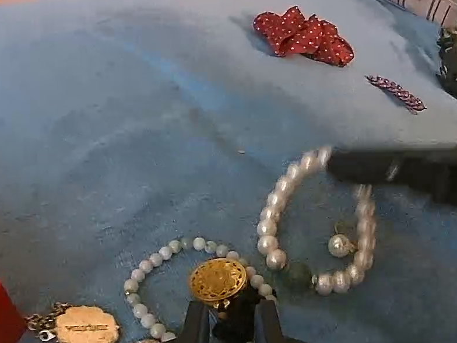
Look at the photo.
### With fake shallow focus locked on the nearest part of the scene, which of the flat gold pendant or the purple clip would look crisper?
the flat gold pendant

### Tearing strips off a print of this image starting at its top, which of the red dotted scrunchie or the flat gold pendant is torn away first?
the red dotted scrunchie

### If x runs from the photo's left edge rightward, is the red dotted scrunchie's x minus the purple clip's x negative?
yes

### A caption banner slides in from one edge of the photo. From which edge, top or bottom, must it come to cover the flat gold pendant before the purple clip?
bottom

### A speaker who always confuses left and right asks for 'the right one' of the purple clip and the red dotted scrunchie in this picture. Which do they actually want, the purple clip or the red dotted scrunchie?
the red dotted scrunchie

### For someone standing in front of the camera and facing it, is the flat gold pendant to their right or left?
right

